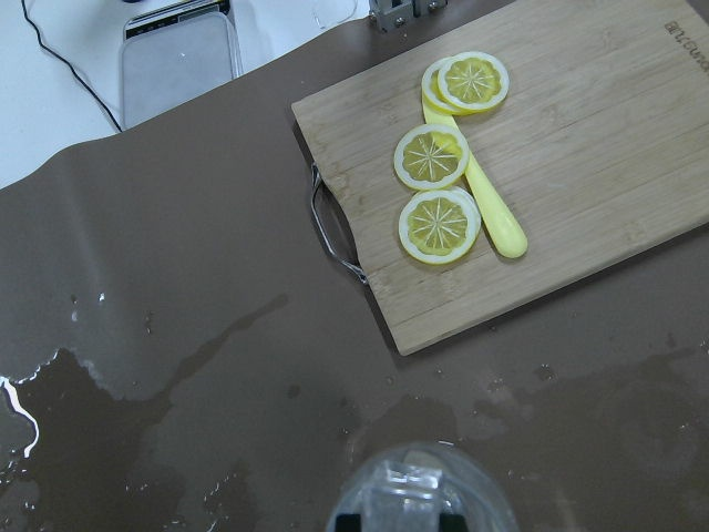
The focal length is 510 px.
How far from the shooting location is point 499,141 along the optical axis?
1.319ft

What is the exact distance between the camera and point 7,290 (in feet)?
1.508

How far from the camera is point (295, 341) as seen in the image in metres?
0.397

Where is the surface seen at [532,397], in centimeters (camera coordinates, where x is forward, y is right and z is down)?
(35.4, 12.2, 9.2)

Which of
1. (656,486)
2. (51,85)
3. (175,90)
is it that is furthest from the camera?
(51,85)

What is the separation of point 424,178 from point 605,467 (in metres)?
0.234

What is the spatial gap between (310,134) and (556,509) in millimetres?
333

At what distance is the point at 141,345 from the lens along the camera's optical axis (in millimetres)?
419

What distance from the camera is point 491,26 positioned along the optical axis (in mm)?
438

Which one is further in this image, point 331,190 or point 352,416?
point 331,190

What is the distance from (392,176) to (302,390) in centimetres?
18.0

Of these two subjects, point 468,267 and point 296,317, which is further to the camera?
point 296,317

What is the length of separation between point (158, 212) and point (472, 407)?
312 mm

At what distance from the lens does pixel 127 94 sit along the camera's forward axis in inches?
23.60

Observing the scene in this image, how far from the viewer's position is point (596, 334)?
1.180ft

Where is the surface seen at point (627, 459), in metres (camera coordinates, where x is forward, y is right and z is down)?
(0.332, 0.177, 0.127)

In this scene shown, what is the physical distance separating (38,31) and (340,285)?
0.637m

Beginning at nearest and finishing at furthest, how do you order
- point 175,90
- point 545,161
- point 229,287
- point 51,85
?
point 545,161 < point 229,287 < point 175,90 < point 51,85

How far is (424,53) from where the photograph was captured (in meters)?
0.441

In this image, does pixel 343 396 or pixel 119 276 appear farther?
pixel 119 276

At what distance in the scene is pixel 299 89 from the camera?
1.547 ft

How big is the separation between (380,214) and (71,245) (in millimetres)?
283

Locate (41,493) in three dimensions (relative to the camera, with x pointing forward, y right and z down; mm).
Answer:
(394, -243, 177)
